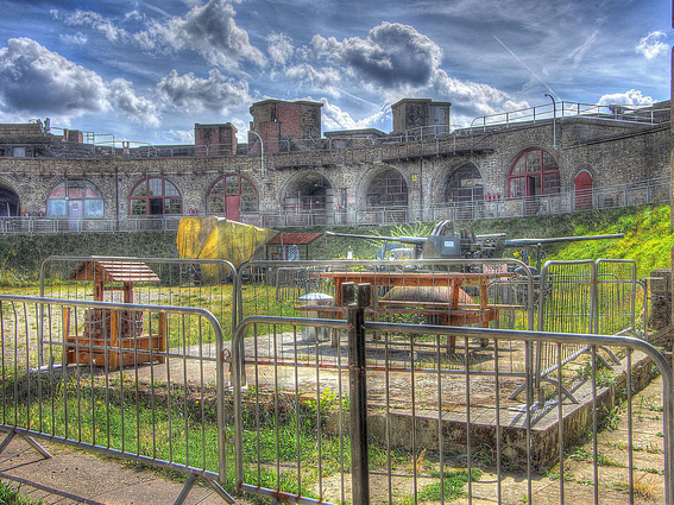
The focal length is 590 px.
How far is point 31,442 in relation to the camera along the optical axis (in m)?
4.37

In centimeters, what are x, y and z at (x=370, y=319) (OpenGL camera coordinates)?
(44, -88, -781)

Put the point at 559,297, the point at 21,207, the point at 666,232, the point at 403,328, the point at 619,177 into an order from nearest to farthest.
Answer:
the point at 403,328 → the point at 559,297 → the point at 666,232 → the point at 619,177 → the point at 21,207

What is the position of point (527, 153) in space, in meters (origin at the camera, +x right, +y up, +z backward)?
(8.93, 4.64, -27.97)

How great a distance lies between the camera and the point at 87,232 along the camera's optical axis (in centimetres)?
3021

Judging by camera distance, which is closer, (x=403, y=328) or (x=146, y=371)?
(x=403, y=328)

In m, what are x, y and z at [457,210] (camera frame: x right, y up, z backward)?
(5.62, 1.95, -27.82)

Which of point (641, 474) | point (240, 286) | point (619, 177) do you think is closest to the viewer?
point (641, 474)

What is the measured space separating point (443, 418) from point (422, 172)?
27.2 m

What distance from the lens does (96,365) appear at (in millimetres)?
6797

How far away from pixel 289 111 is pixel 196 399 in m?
36.3

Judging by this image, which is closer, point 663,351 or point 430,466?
point 430,466

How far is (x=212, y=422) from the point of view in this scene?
530 cm

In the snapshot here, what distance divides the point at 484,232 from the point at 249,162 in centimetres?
1500

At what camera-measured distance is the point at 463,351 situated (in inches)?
289

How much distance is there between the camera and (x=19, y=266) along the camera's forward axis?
2798cm

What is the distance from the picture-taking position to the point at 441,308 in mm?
7457

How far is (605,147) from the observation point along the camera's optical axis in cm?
2451

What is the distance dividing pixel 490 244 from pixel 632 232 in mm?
6611

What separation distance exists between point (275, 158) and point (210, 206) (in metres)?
4.97

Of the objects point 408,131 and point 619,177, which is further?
point 408,131

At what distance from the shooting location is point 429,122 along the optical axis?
37.3 metres

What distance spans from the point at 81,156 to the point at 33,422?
37.1m
